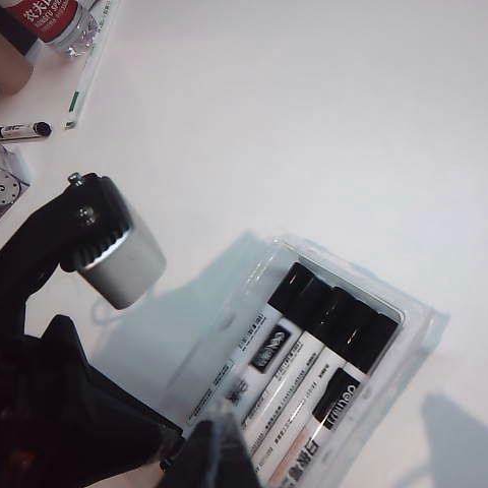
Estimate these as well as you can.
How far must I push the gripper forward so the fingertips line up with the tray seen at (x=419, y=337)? The tray seen at (x=419, y=337) is 107 mm ahead.
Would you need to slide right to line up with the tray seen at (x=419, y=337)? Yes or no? Yes.
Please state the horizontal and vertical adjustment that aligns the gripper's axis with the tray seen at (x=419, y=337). Move 83 mm right and 74 mm down.
